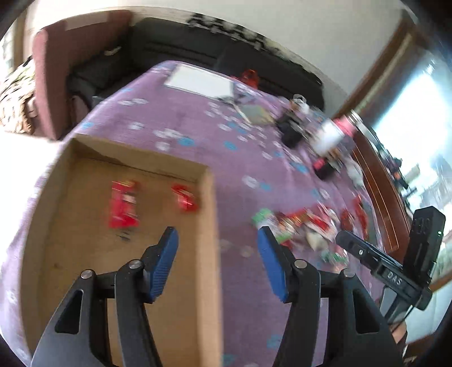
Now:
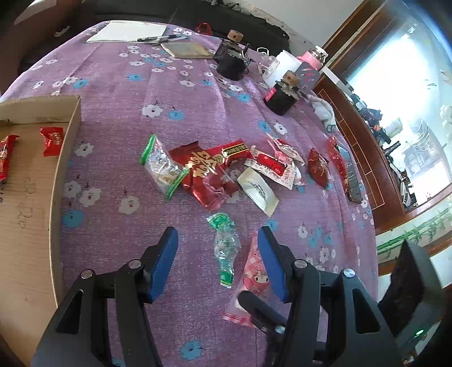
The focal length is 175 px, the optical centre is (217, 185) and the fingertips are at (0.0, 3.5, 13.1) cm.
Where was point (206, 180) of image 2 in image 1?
[291, 238]
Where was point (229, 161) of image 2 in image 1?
[300, 224]
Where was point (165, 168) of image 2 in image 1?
[277, 232]
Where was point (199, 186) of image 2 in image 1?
[289, 243]
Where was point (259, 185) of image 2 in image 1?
[315, 240]
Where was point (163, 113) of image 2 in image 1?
[258, 185]
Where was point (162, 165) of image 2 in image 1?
[272, 230]
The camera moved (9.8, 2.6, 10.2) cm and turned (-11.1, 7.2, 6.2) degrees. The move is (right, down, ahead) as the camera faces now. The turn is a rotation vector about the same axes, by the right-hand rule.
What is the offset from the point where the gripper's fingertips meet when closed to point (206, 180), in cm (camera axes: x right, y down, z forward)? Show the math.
Same point in image 1: (291, 238)
Lens distortion: too large to triangulate
Depth by eye ~ 16.3 cm
Right of the camera = (x - centre x) * depth / focal length = (206 - 217) * 16.3 / 175 = -1.0 cm
Down from the camera = (y - centre y) * depth / focal length = (180 - 185) * 16.3 / 175 = -0.5 cm
Offset = (right, down, depth) - fingertips = (-1.0, -0.5, 16.3) - (0.0, 3.5, 13.1) = (-1.0, -4.0, 3.2) cm
Would closing now pinch that exact spot? no
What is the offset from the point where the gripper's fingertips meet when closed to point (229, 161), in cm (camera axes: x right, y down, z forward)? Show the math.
Same point in image 1: (300, 224)
Lens distortion: too large to triangulate
Depth by eye ~ 19.7 cm
Right of the camera = (x - centre x) * depth / focal length = (229 - 217) * 19.7 / 175 = 1.4 cm
Down from the camera = (y - centre y) * depth / focal length = (161 - 185) * 19.7 / 175 = -2.7 cm
Offset = (right, down, depth) - fingertips = (1.4, -2.7, 19.7) - (0.0, 3.5, 13.1) = (1.4, -6.2, 6.6) cm
Would closing now pinch that exact spot? no
